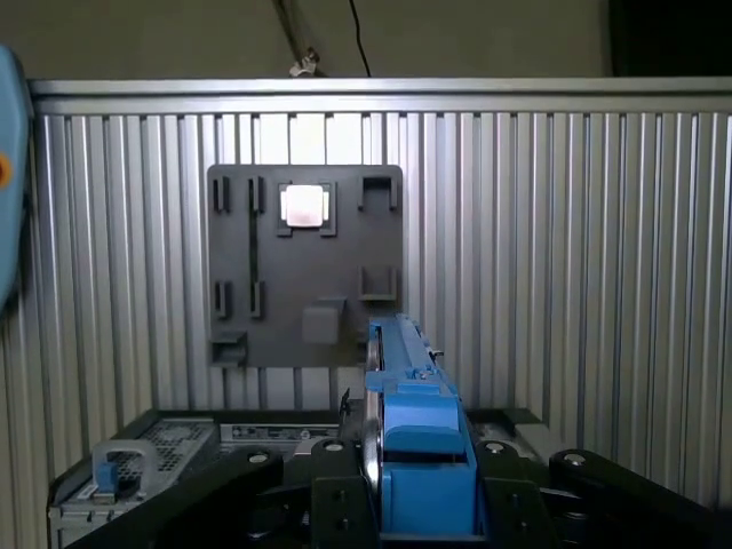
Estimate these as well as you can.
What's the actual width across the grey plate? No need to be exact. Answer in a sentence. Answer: I'd estimate 207 mm.
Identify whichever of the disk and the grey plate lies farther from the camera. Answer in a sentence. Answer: The grey plate, it's more distant.
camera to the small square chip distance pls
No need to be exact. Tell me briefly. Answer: 473 mm.
